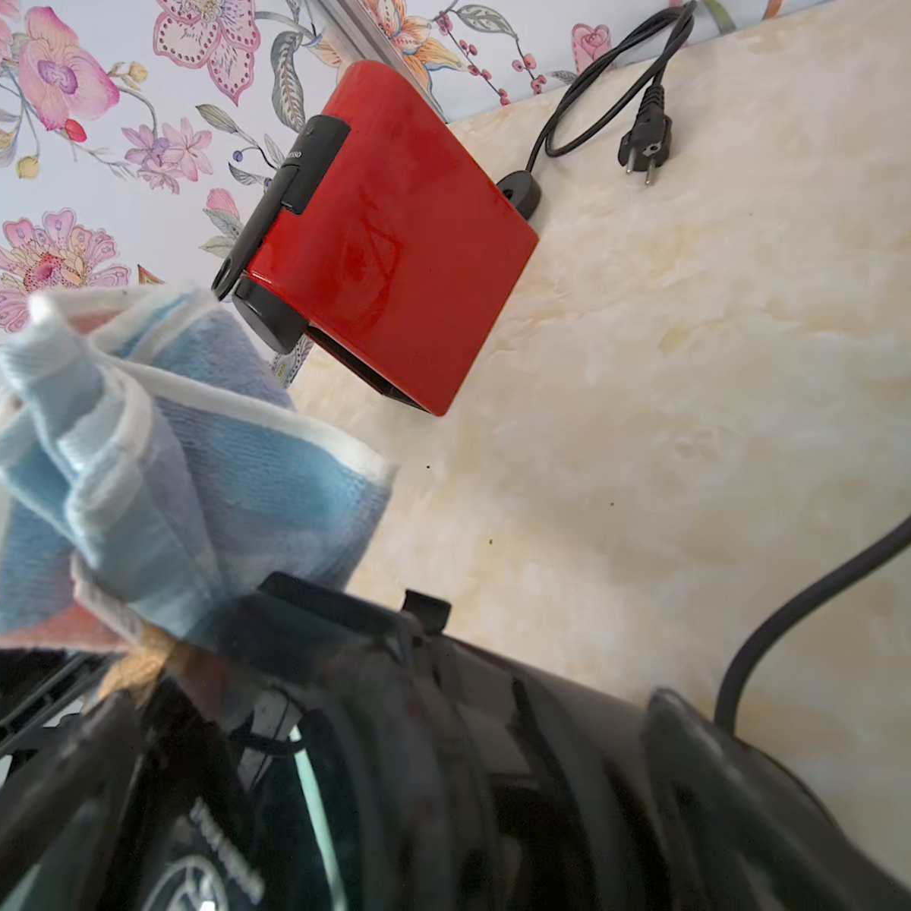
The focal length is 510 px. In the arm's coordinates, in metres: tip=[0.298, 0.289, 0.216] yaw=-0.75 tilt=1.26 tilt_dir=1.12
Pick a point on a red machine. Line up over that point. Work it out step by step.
Red machine: pixel (385, 244)
Spot straight below the gripper: (721, 813)
Error right in the image ≈ -0.083 m
Error up in the image ≈ 0.334 m
Image right, in the arm's axes = (cos(yaw), sin(yaw)) = (cos(-0.75), sin(-0.75)) = (0.732, -0.682)
Image up, in the arm's axes = (-sin(yaw), cos(yaw)) = (0.682, 0.732)
Move = error right × image right + error up × image up = -0.083 × (0.732, -0.682) + 0.334 × (0.682, 0.732) = (0.167, 0.301) m
Target = tip + move = (0.298, 0.289) + (0.167, 0.301) = (0.465, 0.590) m
Length of the move = √(0.167² + 0.301²) = 0.344 m
Lined up to begin with (within 0.02 m)? 0.344 ≥ 0.02, so no
